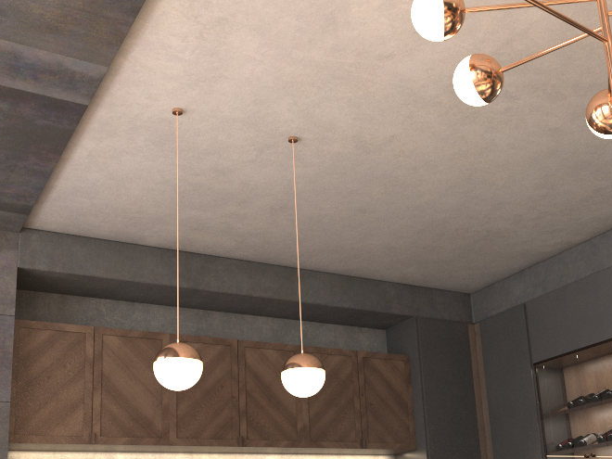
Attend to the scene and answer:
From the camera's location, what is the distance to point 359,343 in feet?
24.9

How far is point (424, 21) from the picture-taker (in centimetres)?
293

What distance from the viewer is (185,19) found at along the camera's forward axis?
3904 millimetres

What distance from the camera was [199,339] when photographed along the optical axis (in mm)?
6448

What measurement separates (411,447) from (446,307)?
1.39 metres

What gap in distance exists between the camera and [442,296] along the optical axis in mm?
7633

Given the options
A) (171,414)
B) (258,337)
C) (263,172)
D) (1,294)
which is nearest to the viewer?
(263,172)

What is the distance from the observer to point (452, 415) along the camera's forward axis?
7.16m

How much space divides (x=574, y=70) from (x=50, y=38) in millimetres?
2587

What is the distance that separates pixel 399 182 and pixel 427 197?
0.35 meters

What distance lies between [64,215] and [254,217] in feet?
4.24

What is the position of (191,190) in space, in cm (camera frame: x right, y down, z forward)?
(-75, -25, 553)

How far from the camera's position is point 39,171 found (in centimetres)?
511

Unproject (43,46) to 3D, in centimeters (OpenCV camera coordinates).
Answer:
(-119, -82, 399)

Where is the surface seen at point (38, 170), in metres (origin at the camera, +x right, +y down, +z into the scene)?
(-1.58, -0.34, 5.10)

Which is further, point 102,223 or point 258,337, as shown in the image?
point 258,337

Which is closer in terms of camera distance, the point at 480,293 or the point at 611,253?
the point at 611,253

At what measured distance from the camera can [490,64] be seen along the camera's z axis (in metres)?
3.08

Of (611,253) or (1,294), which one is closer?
(1,294)

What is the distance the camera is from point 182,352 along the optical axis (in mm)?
3981

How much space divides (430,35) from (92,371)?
398 centimetres

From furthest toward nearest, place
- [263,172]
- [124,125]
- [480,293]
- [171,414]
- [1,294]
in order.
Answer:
[480,293]
[171,414]
[1,294]
[263,172]
[124,125]

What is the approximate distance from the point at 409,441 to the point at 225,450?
66.0 inches
